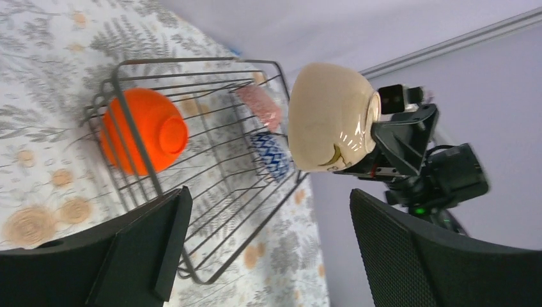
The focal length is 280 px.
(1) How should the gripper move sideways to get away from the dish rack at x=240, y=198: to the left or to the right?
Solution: right
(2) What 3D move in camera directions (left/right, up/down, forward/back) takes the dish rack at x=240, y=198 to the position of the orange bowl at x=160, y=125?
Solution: left 0.064 m; up 0.123 m; back 0.244 m
